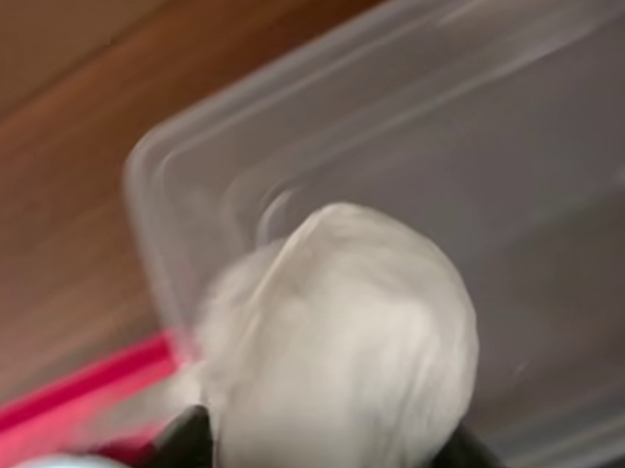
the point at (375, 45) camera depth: 217 millimeters
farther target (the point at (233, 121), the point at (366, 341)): The point at (233, 121)
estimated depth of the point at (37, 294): 351 millimeters
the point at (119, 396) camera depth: 324 millimeters
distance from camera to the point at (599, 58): 286 millimeters
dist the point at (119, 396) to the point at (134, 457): 37 millimeters
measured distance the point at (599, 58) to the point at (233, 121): 203 millimeters
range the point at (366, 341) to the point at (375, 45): 163 millimeters
